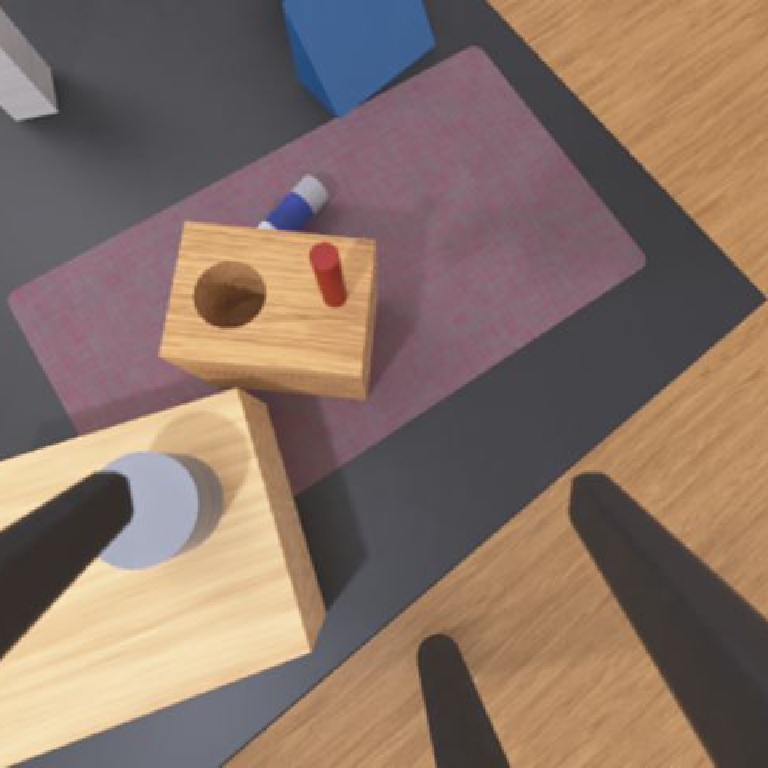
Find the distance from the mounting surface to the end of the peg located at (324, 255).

approx. 45 millimetres

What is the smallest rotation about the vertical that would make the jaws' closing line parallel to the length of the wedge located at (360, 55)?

approx. 44°

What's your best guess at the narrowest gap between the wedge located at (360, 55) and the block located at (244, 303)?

approx. 136 millimetres

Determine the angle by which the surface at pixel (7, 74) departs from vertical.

approx. 0°

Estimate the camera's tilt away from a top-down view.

approx. 11°

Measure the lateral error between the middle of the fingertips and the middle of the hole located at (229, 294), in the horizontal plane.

approx. 117 millimetres

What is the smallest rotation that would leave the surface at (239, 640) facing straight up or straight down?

approx. 0°

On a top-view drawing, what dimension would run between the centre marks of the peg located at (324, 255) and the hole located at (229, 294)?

approx. 53 millimetres

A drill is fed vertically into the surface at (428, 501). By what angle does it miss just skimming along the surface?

approx. 90°

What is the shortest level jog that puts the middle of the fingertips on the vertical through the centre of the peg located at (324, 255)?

approx. 95 millimetres

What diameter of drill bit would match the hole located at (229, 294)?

approx. 37 millimetres

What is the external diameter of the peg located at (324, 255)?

approx. 13 millimetres

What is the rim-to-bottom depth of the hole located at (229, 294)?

approx. 51 millimetres

